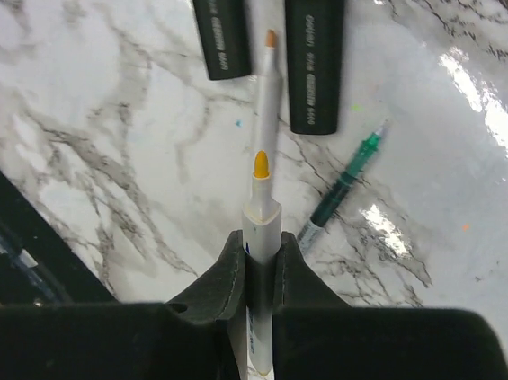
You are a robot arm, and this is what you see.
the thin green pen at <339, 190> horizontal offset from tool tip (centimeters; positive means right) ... +3.6
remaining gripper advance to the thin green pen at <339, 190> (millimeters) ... 37
